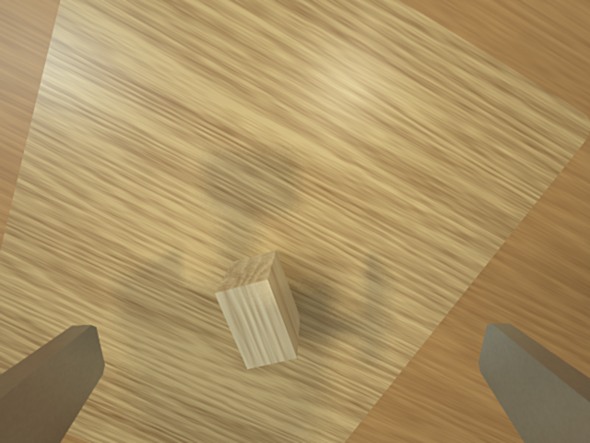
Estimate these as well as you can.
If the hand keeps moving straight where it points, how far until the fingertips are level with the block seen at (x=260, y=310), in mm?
roughly 86mm
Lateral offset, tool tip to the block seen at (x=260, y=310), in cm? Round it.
left: 2cm
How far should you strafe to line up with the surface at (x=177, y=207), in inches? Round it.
left: 3in
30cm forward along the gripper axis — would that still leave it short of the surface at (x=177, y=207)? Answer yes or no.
no
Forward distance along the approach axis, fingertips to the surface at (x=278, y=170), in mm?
roughly 128mm
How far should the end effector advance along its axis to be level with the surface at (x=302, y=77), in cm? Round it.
roughly 13cm
